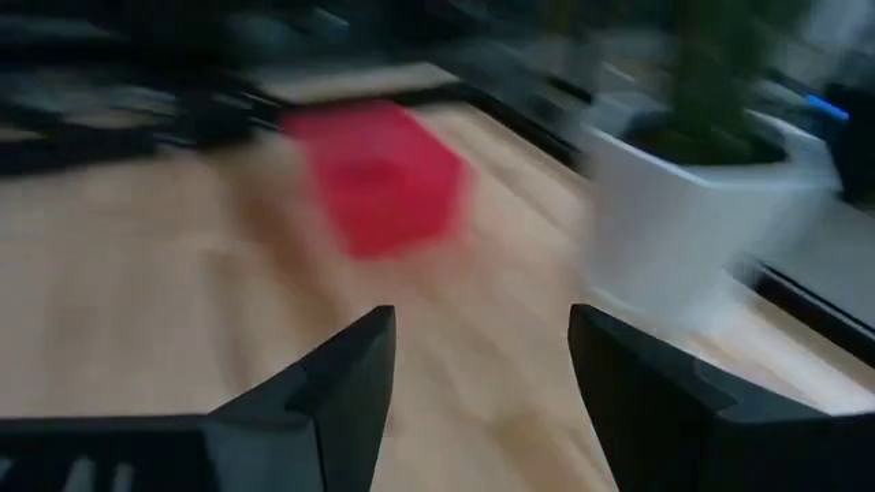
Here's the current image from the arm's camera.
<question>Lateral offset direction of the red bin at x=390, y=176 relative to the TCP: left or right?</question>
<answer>left</answer>
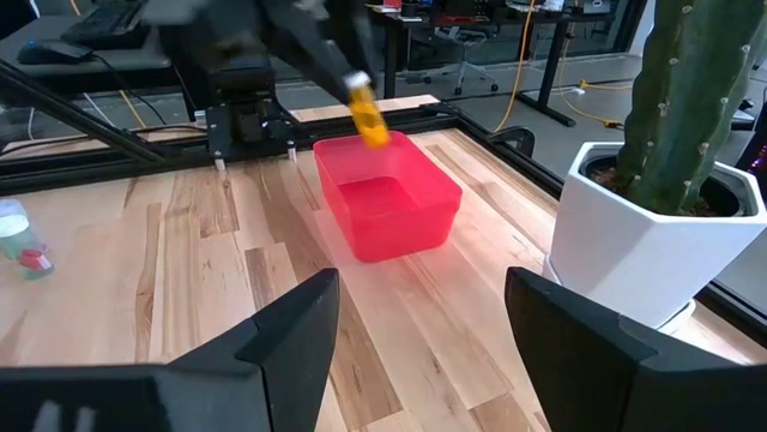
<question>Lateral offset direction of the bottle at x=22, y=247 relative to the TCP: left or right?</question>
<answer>left</answer>
